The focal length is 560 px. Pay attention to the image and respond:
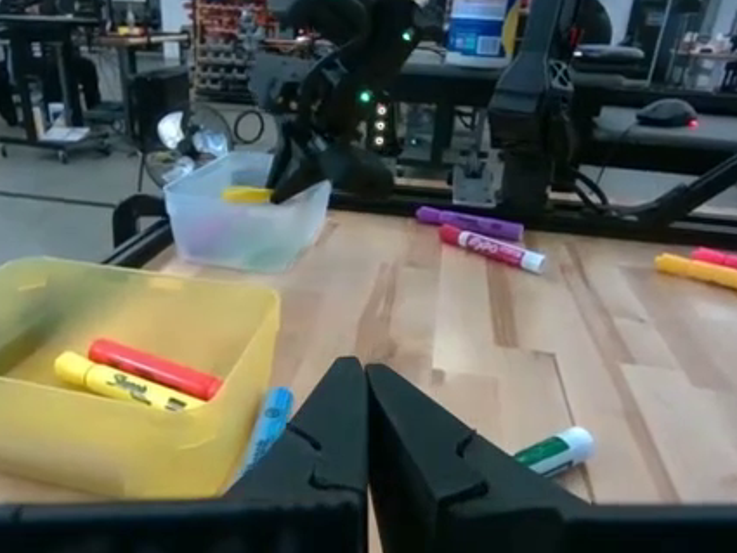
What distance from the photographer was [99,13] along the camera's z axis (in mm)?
3671

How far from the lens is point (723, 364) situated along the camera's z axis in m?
0.426

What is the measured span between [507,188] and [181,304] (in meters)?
0.440

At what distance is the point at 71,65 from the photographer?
145.34 inches

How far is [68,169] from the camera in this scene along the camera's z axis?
3.566 meters

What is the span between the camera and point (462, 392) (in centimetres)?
36.8

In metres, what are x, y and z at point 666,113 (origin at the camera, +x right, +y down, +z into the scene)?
(0.503, -0.276, 1.001)

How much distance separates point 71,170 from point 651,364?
385.9 cm

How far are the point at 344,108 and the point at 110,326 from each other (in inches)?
10.31

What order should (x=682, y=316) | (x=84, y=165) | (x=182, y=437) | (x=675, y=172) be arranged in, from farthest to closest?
(x=84, y=165) → (x=675, y=172) → (x=682, y=316) → (x=182, y=437)

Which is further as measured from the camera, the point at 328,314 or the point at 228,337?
the point at 328,314

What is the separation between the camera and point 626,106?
1.093 metres

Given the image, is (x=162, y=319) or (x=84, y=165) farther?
(x=84, y=165)

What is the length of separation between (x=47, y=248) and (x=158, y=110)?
1492 millimetres

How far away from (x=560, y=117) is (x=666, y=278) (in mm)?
199

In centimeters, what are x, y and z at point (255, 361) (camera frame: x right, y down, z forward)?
(-6.0, 4.5, 29.2)

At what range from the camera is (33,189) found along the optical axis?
10.236 ft

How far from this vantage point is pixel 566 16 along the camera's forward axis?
24.33 inches

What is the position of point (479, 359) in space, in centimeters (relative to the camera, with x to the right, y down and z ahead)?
(7.8, 6.0, 40.7)

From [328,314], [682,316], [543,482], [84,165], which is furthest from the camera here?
[84,165]

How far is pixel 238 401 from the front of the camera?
27.4 cm

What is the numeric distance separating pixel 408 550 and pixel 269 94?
431mm

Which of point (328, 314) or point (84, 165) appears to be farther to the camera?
point (84, 165)
